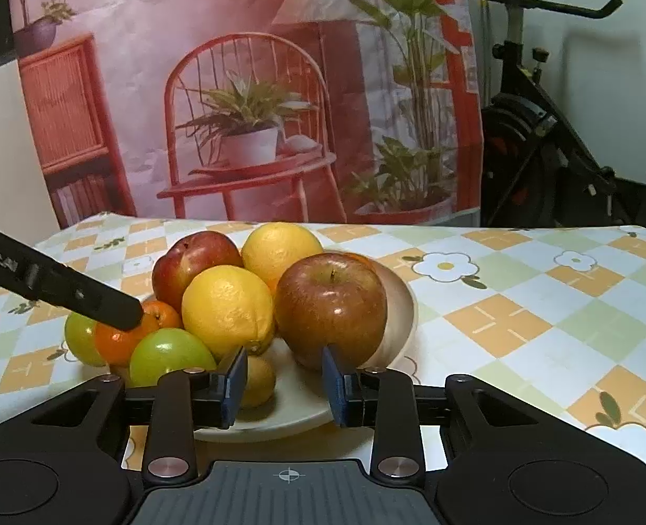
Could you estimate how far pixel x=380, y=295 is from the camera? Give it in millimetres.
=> Somewhere near 196 millimetres.
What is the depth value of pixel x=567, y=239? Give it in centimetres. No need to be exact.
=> Pixel x=567, y=239 sits about 34 centimetres away.
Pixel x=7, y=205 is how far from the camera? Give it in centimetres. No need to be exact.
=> Maybe 97 centimetres.
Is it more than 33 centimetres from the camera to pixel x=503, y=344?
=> nope
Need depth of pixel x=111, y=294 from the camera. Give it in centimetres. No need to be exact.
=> 17 centimetres or so.
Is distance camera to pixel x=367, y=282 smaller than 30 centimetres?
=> yep
